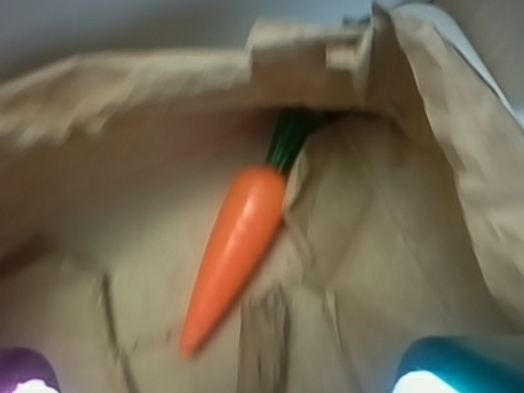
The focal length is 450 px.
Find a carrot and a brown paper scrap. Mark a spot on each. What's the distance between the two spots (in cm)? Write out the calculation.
Carrot: at (239, 254), depth ≈ 21.0 cm
Brown paper scrap: at (265, 354), depth ≈ 20.7 cm
Difference in the image plane ≈ 4.8 cm
Depth difference = 21.0 − 20.7 = 0.3 cm
Distance = √(difference in the image plane² + depth difference²) = √(4.8² + 0.3²) = 4.8 cm
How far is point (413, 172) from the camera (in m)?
0.21
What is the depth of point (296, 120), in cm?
21.7
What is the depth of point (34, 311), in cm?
22.3
